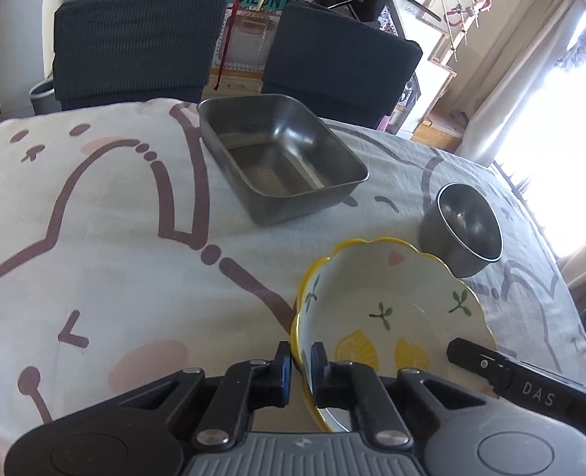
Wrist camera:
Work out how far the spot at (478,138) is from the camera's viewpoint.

The distance from the camera to the spot at (478,138) comes out to 2145 millimetres.

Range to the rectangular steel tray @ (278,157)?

The distance from the camera to the rectangular steel tray @ (278,157) comes out to 289 millimetres.

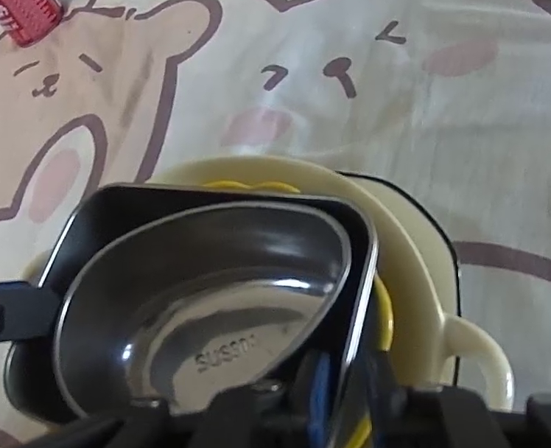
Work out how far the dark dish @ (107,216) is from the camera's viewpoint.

The distance from the camera to the dark dish @ (107,216) comes out to 208 millimetres.

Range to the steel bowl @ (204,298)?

The distance from the camera to the steel bowl @ (204,298) comes out to 193 millimetres.

